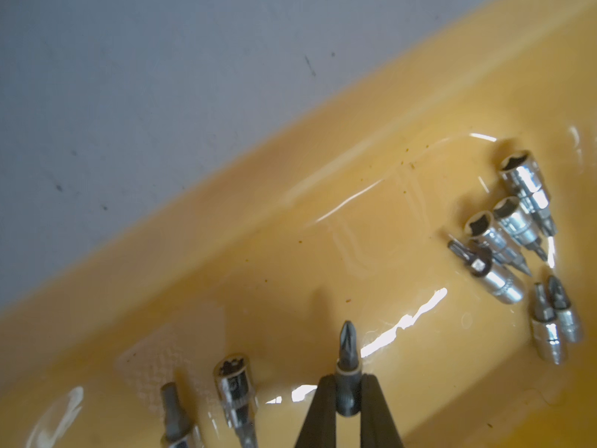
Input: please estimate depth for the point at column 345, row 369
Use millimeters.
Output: 83 millimeters
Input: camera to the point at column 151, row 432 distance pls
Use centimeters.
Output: 9.8 centimeters
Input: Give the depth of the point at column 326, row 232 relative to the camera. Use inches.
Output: 3.7 inches
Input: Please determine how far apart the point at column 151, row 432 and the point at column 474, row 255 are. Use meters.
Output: 0.142 meters
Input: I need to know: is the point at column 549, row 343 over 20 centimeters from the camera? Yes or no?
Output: no
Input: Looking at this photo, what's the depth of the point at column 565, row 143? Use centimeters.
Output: 9.3 centimeters
